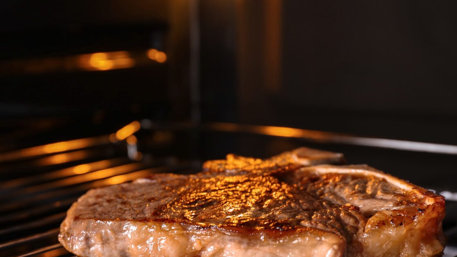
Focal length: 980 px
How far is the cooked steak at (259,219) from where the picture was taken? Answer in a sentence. The depth is 53 centimeters.
